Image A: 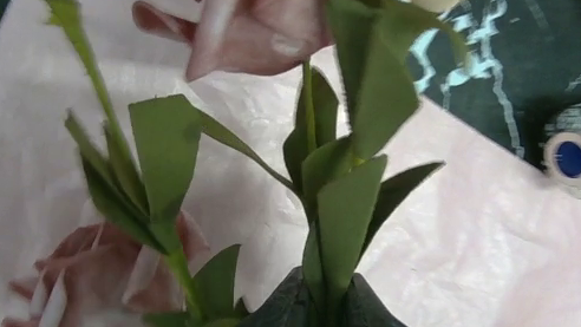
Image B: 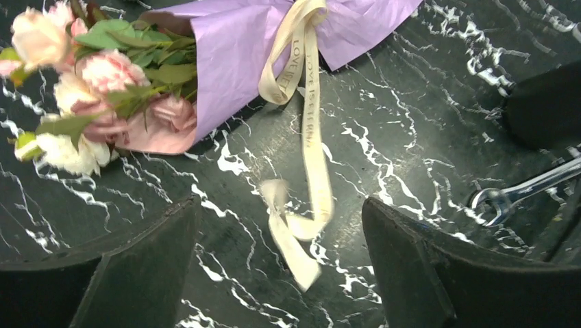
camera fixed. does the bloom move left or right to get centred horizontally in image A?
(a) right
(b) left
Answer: (a)
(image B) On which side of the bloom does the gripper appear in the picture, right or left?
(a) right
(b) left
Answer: (a)
